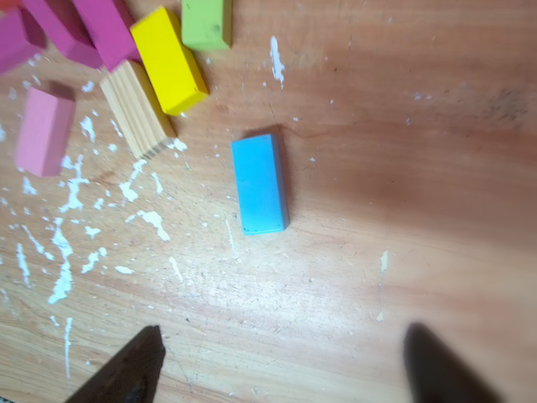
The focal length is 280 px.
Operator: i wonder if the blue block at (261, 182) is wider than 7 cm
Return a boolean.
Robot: False
